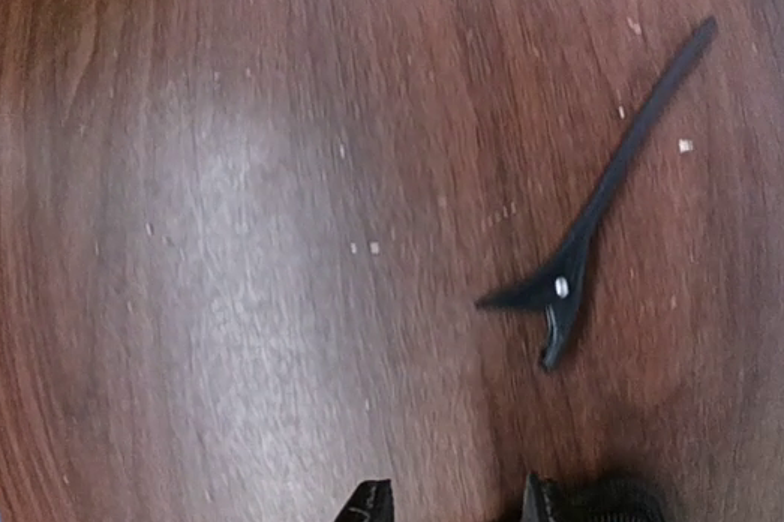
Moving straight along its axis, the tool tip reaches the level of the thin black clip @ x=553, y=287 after 0.056 m.
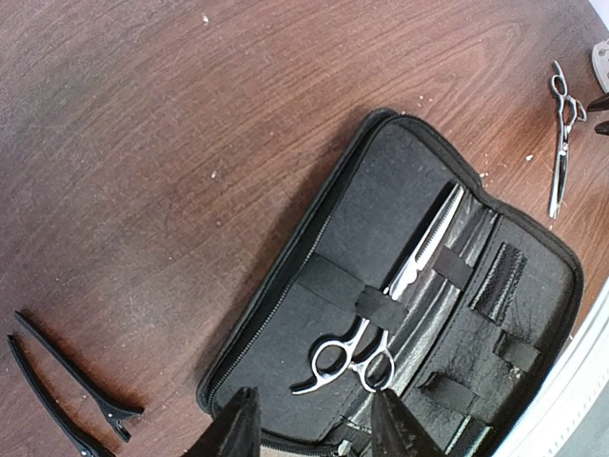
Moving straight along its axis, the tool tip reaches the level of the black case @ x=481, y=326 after 0.091 m.
